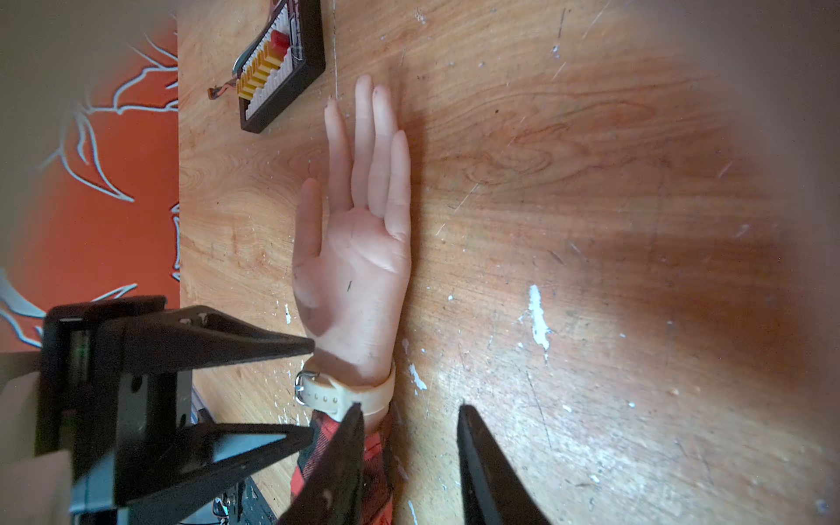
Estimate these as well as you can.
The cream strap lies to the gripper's left.
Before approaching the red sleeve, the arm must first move 22mm left and 123mm down.
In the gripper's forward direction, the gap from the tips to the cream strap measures 62mm.
